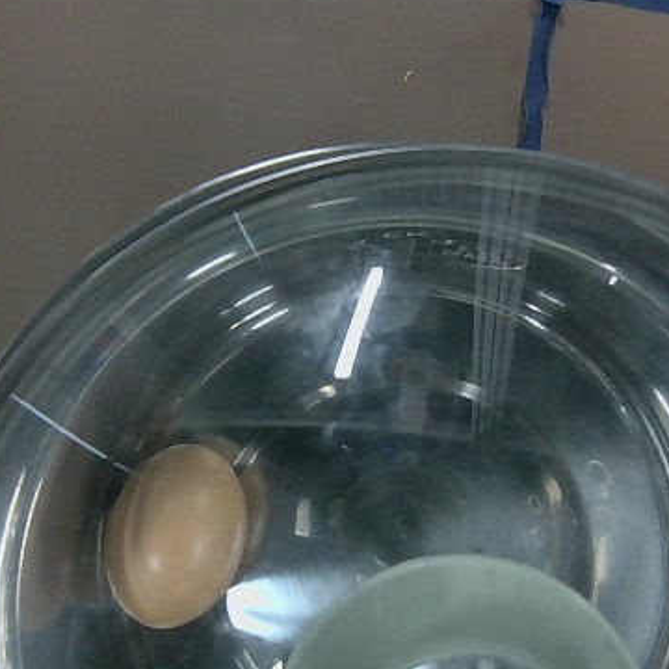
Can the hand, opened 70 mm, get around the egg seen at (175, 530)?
yes
